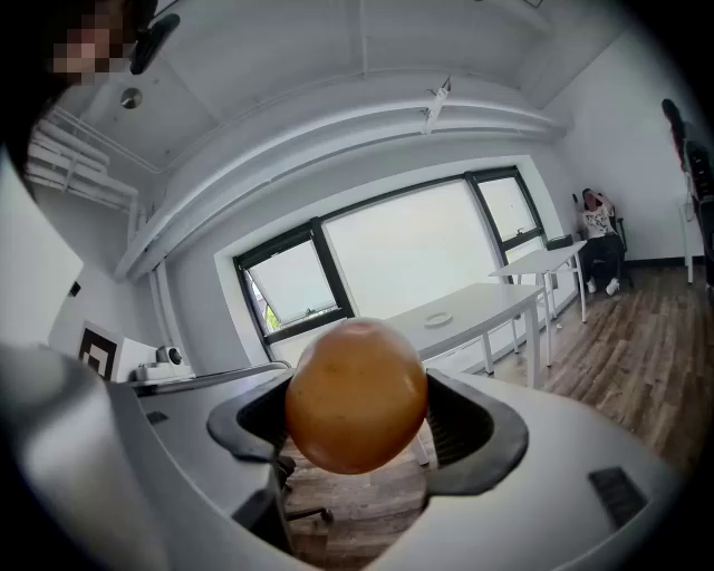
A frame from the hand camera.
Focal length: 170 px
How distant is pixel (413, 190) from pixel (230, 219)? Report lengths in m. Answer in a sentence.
The distance from pixel (230, 219) to pixel (413, 190) is 1.703 m.
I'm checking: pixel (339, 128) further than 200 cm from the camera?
No
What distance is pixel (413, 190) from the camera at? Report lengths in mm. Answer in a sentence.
The range from the camera to pixel (413, 190) is 1477 mm.
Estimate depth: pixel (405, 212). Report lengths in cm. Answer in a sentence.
Seen from the camera, pixel (405, 212) lies at a depth of 154.6 cm.
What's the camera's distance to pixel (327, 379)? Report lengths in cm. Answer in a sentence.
The camera sees pixel (327, 379) at a depth of 7.3 cm.
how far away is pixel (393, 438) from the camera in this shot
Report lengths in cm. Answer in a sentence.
The z-distance from the camera to pixel (393, 438) is 6.4 cm.
